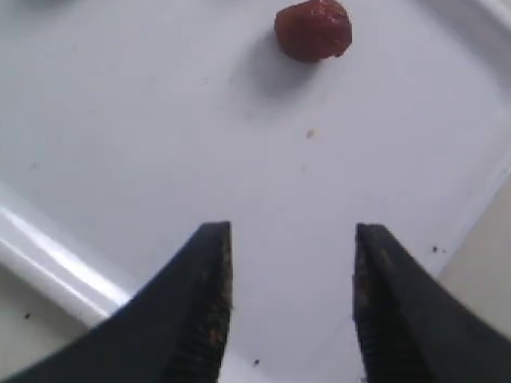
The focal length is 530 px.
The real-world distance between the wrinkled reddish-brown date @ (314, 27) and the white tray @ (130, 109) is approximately 0.075 metres.
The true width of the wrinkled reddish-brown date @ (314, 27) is 0.028 metres.
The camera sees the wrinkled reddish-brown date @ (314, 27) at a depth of 0.189 metres.
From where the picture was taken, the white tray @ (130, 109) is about 0.197 metres away.
